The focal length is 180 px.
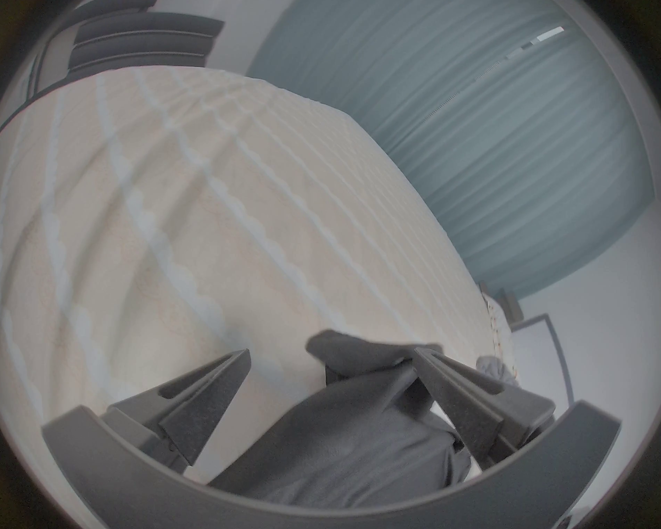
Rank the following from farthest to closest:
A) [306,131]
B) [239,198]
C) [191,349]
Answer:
[306,131] → [239,198] → [191,349]

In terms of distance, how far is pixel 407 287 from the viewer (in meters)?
0.291

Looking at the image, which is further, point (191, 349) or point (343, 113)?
point (343, 113)

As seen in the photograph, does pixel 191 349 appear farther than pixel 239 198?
No

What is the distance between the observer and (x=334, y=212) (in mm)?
248

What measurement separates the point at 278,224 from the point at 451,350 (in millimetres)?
403

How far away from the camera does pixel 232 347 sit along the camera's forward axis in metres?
0.101

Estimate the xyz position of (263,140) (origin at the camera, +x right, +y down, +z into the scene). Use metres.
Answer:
(-0.098, -0.181, 0.222)

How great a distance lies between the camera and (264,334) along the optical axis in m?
0.119

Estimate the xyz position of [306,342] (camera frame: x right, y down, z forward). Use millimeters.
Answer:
(-19, 62, 137)

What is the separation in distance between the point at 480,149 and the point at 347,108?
3.133 feet

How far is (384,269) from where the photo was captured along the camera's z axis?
265 millimetres

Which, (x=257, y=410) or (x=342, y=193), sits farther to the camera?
(x=342, y=193)

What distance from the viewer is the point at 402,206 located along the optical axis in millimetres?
522

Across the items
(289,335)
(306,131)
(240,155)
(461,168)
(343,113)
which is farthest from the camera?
(461,168)

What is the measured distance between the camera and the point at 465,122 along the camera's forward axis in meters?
0.780

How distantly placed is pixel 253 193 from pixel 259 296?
0.107 meters

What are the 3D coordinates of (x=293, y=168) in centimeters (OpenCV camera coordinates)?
(-5.3, -13.6, 23.5)

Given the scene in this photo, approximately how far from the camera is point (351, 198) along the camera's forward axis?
30.4cm

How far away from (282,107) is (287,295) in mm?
450

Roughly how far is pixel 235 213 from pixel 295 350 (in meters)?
0.126

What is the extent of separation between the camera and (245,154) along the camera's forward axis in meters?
0.185

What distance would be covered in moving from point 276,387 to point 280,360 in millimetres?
19
